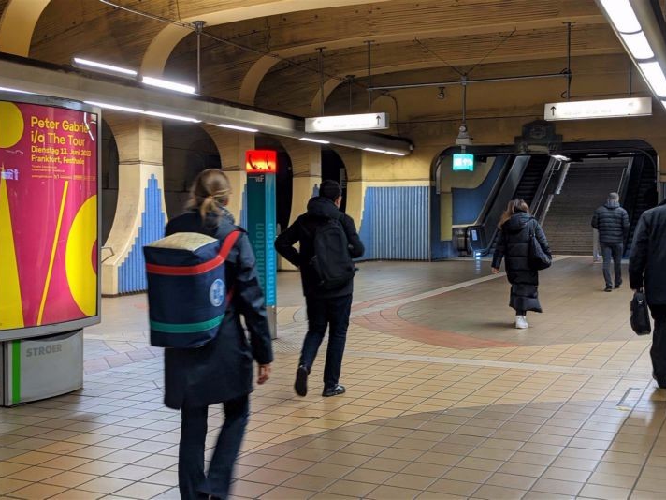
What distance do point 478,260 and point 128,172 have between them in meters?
9.37

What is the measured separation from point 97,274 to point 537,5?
26.5 ft

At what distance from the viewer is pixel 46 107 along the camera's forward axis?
5.55m

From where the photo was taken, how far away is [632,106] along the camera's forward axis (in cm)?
1114

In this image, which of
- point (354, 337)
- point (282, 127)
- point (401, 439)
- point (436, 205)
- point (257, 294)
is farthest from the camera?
point (436, 205)

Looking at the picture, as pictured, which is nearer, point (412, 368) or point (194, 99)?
point (412, 368)

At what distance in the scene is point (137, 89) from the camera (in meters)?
10.1

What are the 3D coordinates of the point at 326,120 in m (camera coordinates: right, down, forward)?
(-0.10, -2.21, 13.34)

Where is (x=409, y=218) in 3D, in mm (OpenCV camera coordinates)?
(2025, -832, 20783)

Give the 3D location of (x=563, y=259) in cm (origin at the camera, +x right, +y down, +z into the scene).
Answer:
(598, 25, 2027)

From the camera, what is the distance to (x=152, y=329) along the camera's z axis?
3.23 metres

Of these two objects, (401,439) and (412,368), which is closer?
(401,439)

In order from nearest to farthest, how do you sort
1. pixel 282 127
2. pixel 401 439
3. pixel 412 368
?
pixel 401 439 → pixel 412 368 → pixel 282 127

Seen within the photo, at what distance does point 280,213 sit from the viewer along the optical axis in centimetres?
2523

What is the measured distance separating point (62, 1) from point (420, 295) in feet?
24.1

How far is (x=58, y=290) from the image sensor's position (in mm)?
5698

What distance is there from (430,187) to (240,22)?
8.40 meters

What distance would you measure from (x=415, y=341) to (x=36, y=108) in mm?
4465

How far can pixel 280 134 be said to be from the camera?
1380 centimetres

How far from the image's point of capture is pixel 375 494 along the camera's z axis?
12.3 feet

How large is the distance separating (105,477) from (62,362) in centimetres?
199

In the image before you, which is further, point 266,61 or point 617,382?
point 266,61

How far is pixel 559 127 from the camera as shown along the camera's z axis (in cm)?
1909
